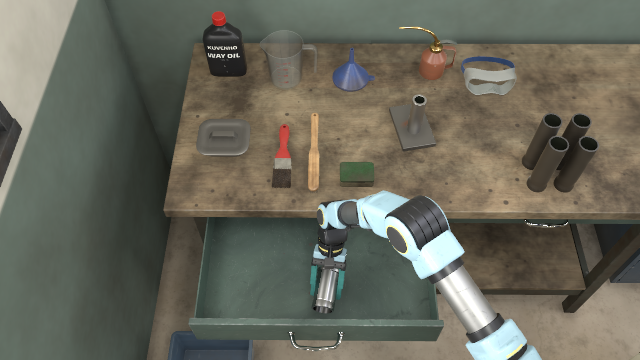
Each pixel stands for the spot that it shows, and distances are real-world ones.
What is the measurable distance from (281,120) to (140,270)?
87.1 cm

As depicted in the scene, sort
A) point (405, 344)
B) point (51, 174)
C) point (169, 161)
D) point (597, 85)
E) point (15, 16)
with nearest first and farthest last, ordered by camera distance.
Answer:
point (15, 16) → point (51, 174) → point (597, 85) → point (405, 344) → point (169, 161)

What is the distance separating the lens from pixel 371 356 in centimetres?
225.4

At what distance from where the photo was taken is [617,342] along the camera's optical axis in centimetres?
227.8

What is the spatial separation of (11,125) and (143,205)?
3.339 feet

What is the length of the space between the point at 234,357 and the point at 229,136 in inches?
39.64

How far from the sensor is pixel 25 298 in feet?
4.405

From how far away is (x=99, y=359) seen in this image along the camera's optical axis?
70.23 inches

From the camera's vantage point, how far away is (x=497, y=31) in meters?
1.896

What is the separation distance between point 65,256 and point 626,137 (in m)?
1.623

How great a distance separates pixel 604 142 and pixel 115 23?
5.123 ft

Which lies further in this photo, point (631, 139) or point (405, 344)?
point (405, 344)

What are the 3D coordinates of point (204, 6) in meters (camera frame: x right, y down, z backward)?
(-0.363, -0.546, -1.824)

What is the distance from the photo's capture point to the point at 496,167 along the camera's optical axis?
1.650 metres

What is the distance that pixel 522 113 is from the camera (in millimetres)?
1759

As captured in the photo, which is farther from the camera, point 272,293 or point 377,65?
point 377,65

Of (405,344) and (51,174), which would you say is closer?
(51,174)

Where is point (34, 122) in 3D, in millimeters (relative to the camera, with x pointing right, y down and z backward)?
(-679, -137, -1380)

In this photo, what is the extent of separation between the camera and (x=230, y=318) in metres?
1.453

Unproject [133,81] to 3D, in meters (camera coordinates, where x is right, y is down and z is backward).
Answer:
(-0.670, -0.354, -2.083)

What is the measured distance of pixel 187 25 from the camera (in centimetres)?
188.9

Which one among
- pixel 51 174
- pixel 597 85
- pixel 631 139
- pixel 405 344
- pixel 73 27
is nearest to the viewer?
pixel 51 174

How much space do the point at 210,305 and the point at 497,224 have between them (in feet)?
4.055
